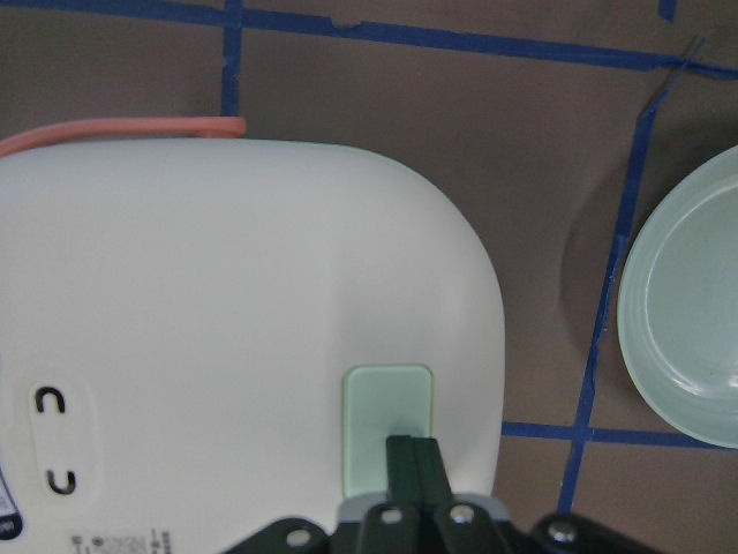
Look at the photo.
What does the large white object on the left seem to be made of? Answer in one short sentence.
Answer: It seems to be made of smooth plastic.
Give the depth of the surface at 137,266 relative to the camera. Report lengths in inches. Reply in plain English.
Answer: It's about 6 inches away.
Are the camera and the green button at 390,398 separated by more than 3.5 inches? True or false?
Answer: True.
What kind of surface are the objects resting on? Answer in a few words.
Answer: A brown surface with blue tape lines
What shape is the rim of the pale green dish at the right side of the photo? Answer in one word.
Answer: Round
Is the distance from the camera to the surface at 675,435 smaller than the distance from the camera to the surface at 165,285? True or false?
Answer: False.
